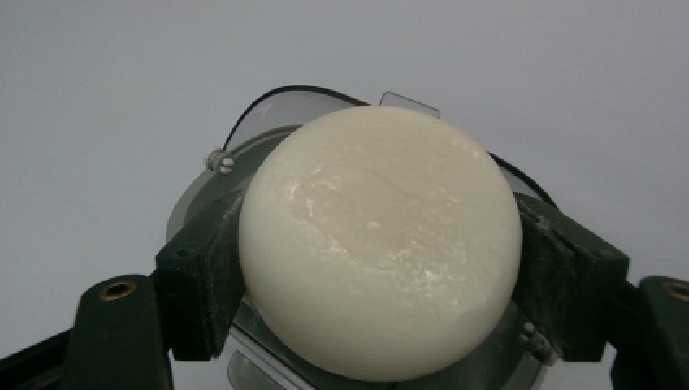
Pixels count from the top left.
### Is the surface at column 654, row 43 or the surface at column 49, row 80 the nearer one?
surface at column 654, row 43

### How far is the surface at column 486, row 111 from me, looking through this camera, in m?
0.186

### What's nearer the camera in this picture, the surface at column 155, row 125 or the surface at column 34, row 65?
surface at column 155, row 125

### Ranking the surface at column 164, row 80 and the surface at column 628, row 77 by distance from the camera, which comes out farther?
surface at column 164, row 80

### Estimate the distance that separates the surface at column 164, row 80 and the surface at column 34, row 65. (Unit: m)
0.132

